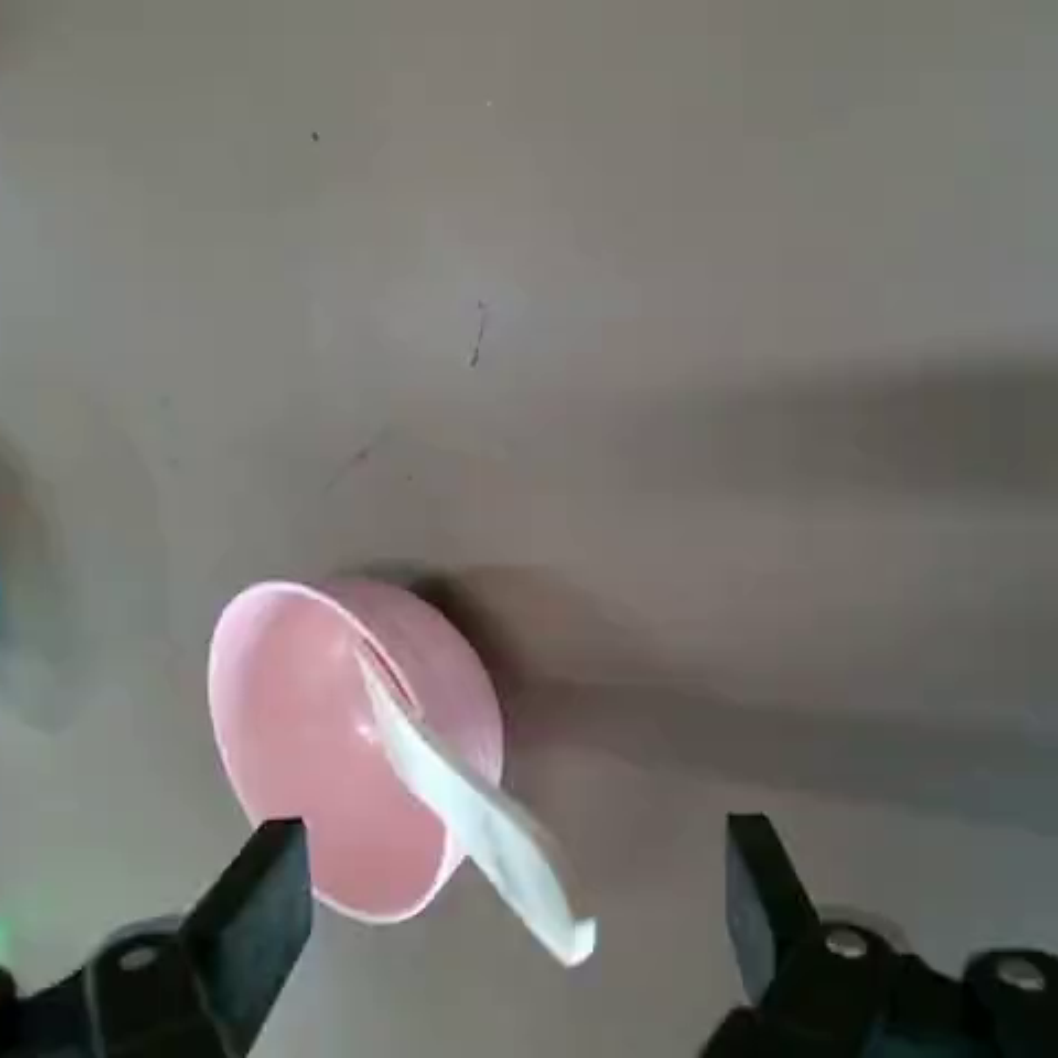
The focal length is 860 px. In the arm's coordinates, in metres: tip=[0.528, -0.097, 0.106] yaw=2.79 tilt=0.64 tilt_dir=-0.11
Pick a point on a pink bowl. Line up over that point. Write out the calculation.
Pink bowl: at (294, 728)
Where the gripper would land: (764, 645)
Gap right in the picture ≈ -0.173 m
Gap up in the picture ≈ -0.061 m
Picture right, in the arm's axes = (cos(yaw), sin(yaw)) = (cos(2.79), sin(2.79)) = (-0.939, 0.344)
Picture up, in the arm's axes = (-sin(yaw), cos(yaw)) = (-0.344, -0.939)
Move = gap right × picture right + gap up × picture up = -0.173 × (-0.939, 0.344) + (-0.061) × (-0.344, -0.939) = (0.183, -0.002) m
New position = tip + move = (0.528, -0.097) + (0.183, -0.002) = (0.711, -0.099) m
Distance to move = √(0.183² + (-0.002)²) = 0.183 m
Lined up already (within 0.02 m)? 0.183 ≥ 0.02, so no
